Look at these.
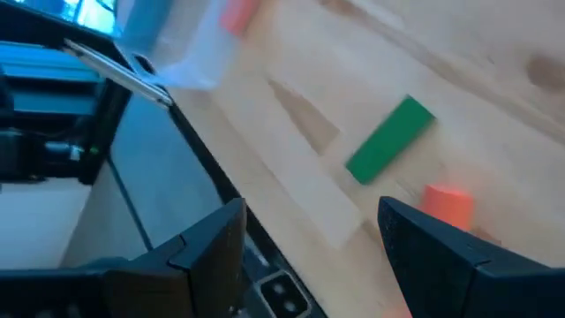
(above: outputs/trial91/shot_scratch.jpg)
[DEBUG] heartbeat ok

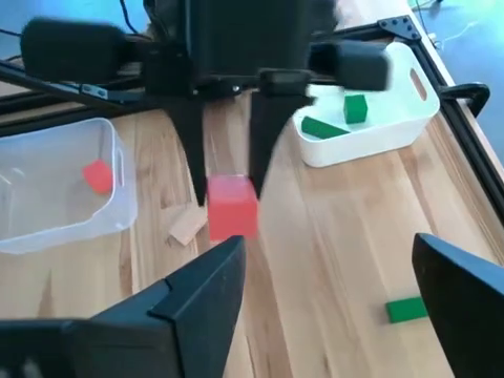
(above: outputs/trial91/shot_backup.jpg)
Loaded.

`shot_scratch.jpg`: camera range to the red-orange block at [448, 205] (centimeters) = 18.5
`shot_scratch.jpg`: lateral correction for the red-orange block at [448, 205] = right
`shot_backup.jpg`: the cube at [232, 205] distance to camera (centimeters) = 20.8
